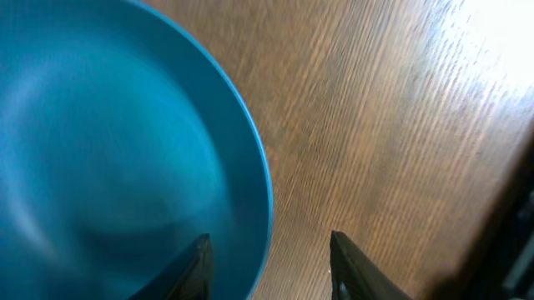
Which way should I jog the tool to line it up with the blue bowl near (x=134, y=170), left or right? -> left
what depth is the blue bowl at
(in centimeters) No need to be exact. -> 17
